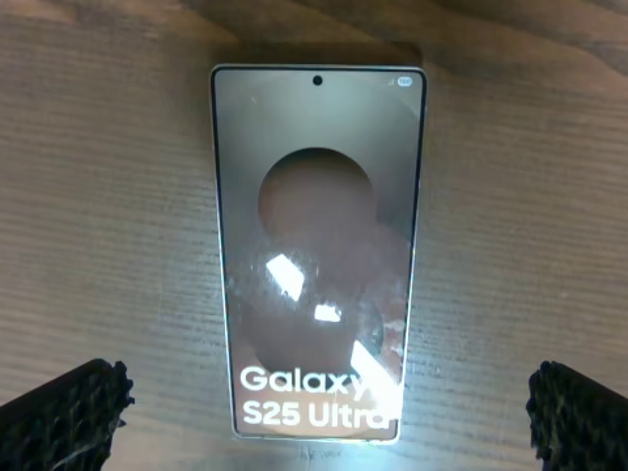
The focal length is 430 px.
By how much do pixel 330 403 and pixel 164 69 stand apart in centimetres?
15.4

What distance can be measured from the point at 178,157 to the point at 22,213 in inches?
2.80

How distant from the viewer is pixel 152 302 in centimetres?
18.8

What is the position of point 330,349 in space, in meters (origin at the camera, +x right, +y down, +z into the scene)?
(0.007, 0.049, 0.181)

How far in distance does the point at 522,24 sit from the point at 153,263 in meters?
0.172

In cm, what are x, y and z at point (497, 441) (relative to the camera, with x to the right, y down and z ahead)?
(9.0, 10.1, 20.2)

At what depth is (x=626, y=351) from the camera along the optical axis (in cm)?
18.6

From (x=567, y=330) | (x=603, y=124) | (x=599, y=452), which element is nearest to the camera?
(x=599, y=452)

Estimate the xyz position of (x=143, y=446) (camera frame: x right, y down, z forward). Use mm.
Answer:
(-84, 105, 211)

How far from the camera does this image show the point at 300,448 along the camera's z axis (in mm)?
208

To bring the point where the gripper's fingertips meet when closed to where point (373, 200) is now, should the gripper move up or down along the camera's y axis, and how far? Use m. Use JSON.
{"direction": "up", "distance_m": 0.047}

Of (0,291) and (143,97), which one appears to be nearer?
(143,97)

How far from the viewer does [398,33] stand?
0.502ft

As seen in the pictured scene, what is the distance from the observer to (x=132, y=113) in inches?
6.55

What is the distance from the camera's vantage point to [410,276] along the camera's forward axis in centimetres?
17.2

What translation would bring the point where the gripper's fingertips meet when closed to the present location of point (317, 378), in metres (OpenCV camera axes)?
(-0.001, 0.029, 0.091)

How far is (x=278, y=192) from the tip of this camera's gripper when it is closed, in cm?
8.7

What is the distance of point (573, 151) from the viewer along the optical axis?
0.532 feet

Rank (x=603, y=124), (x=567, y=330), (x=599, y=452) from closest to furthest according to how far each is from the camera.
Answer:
(x=599, y=452) < (x=603, y=124) < (x=567, y=330)

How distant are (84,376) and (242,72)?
11.0 centimetres

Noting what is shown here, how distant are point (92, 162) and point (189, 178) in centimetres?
4.0

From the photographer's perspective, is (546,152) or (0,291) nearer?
(546,152)

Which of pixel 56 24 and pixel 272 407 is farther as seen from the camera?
pixel 272 407

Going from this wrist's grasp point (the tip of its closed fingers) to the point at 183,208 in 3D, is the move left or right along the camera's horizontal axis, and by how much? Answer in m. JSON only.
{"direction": "left", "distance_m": 0.056}

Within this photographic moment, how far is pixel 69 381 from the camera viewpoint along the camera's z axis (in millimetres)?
82

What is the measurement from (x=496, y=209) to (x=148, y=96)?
144 mm

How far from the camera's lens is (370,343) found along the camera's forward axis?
180mm
